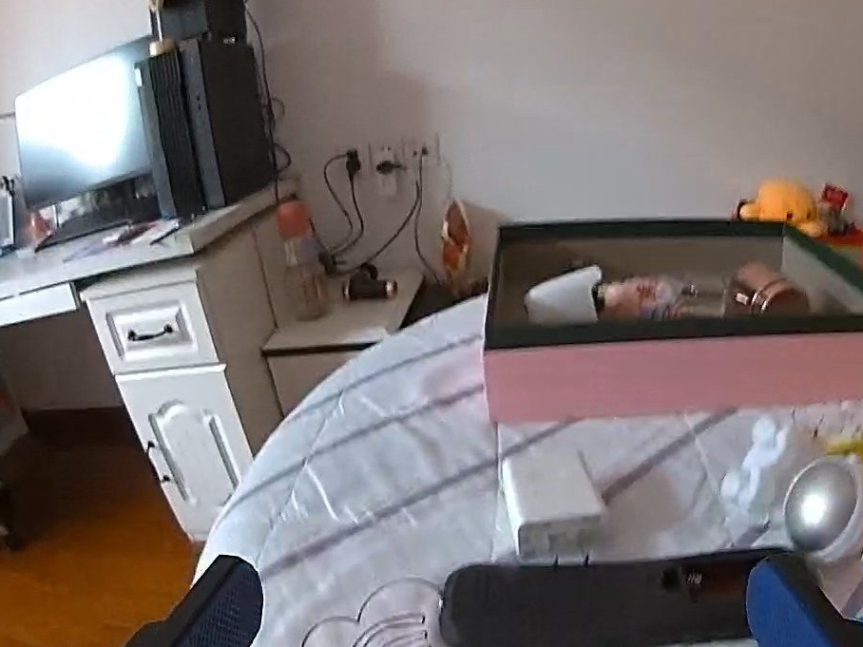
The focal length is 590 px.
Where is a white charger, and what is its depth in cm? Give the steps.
Pixel: (548, 501)
Opposite edges: (506, 514), (600, 493)
Size in pixels = sqrt((600 - 506)**2 + (514 - 493)**2) = 96 px
True size ~ 4.1 cm
Depth = focal length * true size / size in pixels = 590 * 4.1 / 96 = 25.2 cm
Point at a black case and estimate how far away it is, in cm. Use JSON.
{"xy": [608, 613], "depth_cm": 20.0}
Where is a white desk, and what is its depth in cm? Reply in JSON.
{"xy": [171, 326], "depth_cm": 96.9}
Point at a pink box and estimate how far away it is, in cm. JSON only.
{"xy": [704, 379], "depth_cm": 32.2}
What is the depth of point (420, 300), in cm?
137.3
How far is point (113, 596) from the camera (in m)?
1.11
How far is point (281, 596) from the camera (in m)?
0.23
